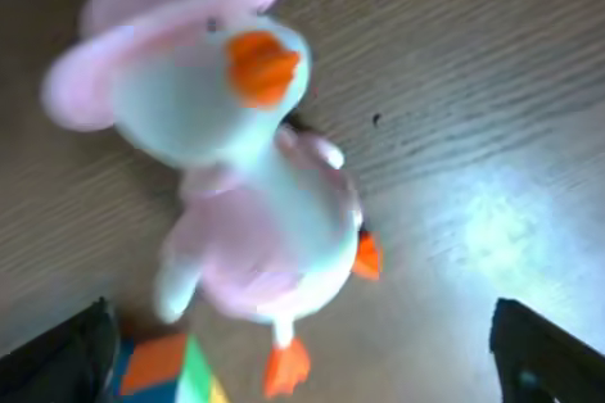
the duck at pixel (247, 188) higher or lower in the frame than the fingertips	higher
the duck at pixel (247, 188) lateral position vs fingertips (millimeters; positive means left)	+12
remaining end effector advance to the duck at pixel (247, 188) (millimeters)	21
